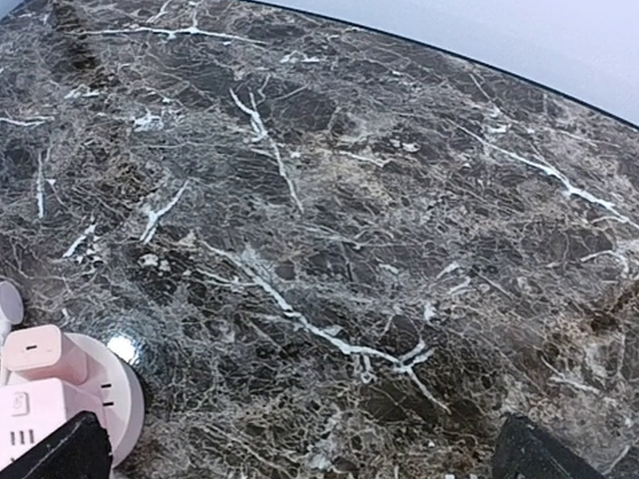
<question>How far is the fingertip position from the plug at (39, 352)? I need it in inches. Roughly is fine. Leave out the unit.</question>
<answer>9</answer>
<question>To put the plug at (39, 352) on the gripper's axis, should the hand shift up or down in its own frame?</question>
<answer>down</answer>
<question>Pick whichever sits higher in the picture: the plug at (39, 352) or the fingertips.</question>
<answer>the plug at (39, 352)</answer>
